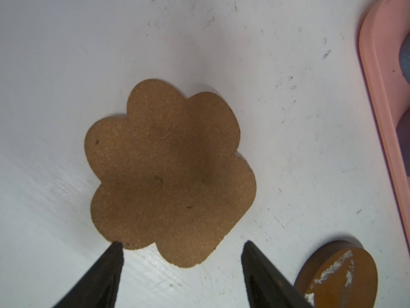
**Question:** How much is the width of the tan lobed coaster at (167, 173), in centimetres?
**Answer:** 12.9 cm.

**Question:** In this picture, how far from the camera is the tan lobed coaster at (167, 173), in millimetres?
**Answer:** 119 mm.

